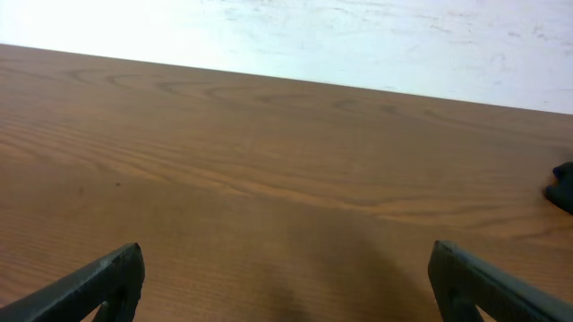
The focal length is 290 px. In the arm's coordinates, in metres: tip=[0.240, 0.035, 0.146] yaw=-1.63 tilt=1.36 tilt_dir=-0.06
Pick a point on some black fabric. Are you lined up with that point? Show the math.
Black fabric: pixel (558, 192)
Going straight down, the gripper lands: below the picture
Error right in the picture ~ 0.341 m
Error up in the picture ~ 0.212 m
Picture right, in the arm's axes = (cos(yaw), sin(yaw)) = (cos(-1.63), sin(-1.63)) = (-0.059, -0.998)
Picture up, in the arm's axes = (-sin(yaw), cos(yaw)) = (0.998, -0.059)
Move = error right * picture right + error up * picture up = 0.341 * (-0.059, -0.998) + 0.212 * (0.998, -0.059) = (0.191, -0.353) m
Target = tip + move = (0.240, 0.035) + (0.191, -0.353) = (0.431, -0.318) m
Length of the move = sqrt(0.191**2 + (-0.353)**2) = 0.401 m
Lined up (within 0.02 m)? 0.401 >= 0.02, so no
